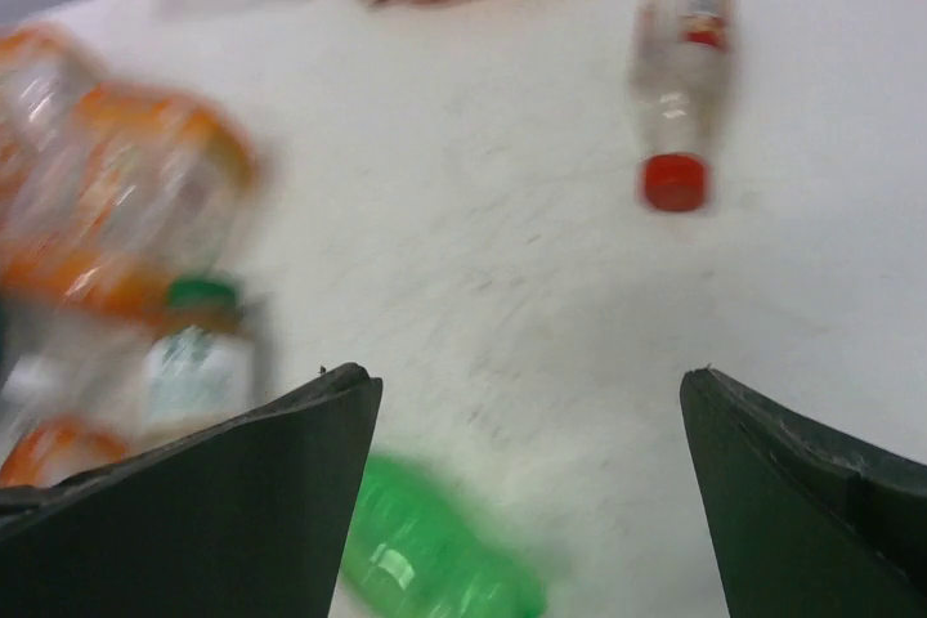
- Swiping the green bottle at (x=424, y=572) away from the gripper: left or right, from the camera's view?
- Left
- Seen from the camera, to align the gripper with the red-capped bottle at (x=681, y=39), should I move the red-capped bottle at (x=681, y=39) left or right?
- Left
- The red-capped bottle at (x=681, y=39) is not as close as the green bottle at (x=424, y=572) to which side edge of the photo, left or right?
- Left
